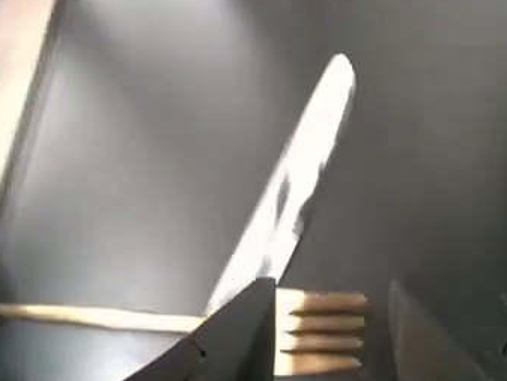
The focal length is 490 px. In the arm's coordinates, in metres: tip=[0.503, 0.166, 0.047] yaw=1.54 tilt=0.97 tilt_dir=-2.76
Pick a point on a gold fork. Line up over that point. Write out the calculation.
Gold fork: pixel (321, 323)
Spot straight below the gripper: (379, 327)
Offset right in the picture ≈ -0.015 m
Offset up in the picture ≈ 0.003 m
Picture right, in the arm's axes = (cos(yaw), sin(yaw)) = (cos(1.54), sin(1.54)) = (0.031, 1.000)
Picture up, in the arm's axes = (-sin(yaw), cos(yaw)) = (-1.000, 0.031)
Move = offset right × picture right + offset up × picture up = -0.015 × (0.031, 1.000) + 0.003 × (-1.000, 0.031) = (-0.003, -0.015) m
Goal = tip + move = (0.503, 0.166) + (-0.003, -0.015) = (0.500, 0.151) m
Length of the move = √((-0.003)² + (-0.015)²) = 0.015 m
Lined up before moving (within 0.02 m)? 0.015 < 0.02, so yes
